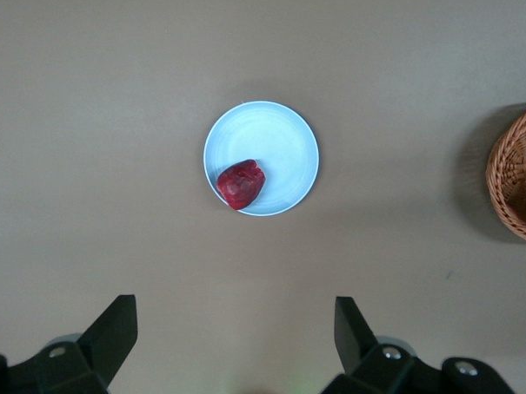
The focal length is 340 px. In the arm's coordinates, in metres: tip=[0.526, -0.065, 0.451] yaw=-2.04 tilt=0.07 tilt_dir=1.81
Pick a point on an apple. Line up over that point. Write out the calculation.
Apple: pixel (241, 184)
Spot straight below the gripper: (264, 190)
Gap right in the picture ≈ -0.035 m
Gap up in the picture ≈ 0.019 m
Picture right, in the arm's axes = (cos(yaw), sin(yaw)) = (cos(-2.04), sin(-2.04)) = (-0.452, -0.892)
Picture up, in the arm's axes = (-sin(yaw), cos(yaw)) = (0.892, -0.452)
Move = gap right × picture right + gap up × picture up = -0.035 × (-0.452, -0.892) + 0.019 × (0.892, -0.452) = (0.033, 0.023) m
Target = tip + move = (0.526, -0.065) + (0.033, 0.023) = (0.559, -0.042) m
Length of the move = √(0.033² + 0.023²) = 0.040 m
Already lined up (within 0.02 m)? 0.040 ≥ 0.02, so no
